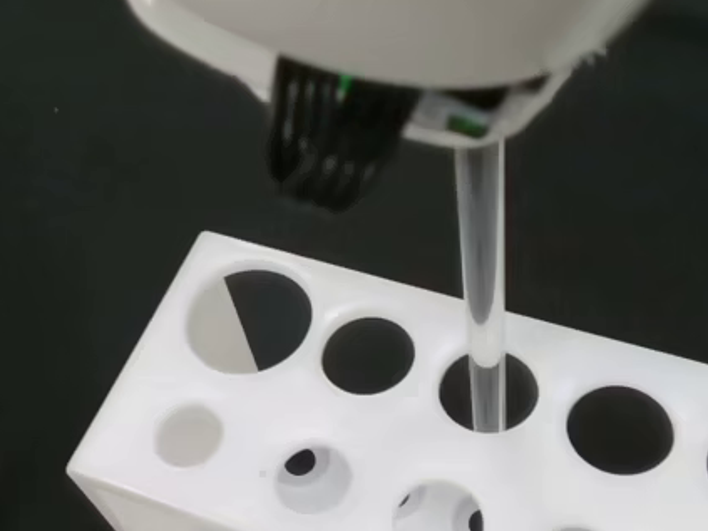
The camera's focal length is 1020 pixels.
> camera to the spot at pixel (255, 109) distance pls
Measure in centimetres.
41.0
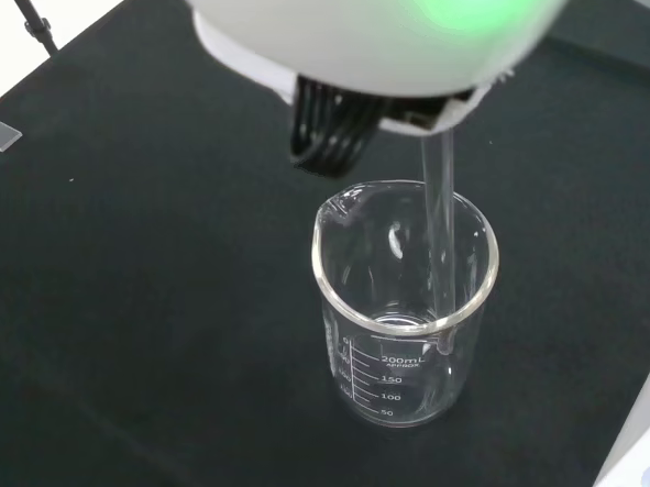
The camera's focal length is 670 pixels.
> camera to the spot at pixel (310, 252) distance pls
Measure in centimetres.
37.4
